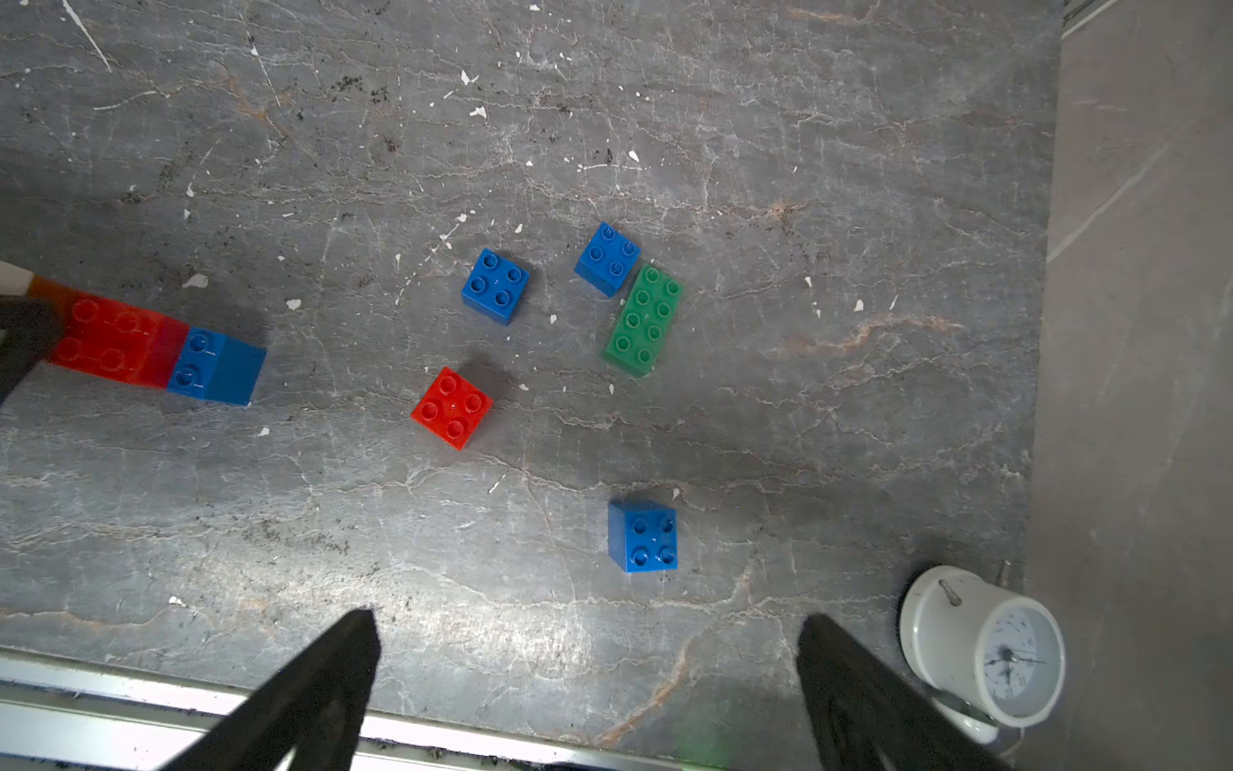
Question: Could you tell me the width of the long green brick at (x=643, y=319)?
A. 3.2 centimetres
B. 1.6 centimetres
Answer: A

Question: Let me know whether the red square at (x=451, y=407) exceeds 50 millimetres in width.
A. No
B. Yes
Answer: A

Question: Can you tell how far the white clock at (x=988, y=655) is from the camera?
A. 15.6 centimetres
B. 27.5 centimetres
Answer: B

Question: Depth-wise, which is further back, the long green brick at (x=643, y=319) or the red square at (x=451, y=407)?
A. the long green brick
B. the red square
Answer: A

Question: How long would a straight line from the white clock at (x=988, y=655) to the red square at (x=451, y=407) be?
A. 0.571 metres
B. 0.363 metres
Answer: B

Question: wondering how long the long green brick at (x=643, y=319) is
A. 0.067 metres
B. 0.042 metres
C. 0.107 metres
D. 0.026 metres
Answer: A

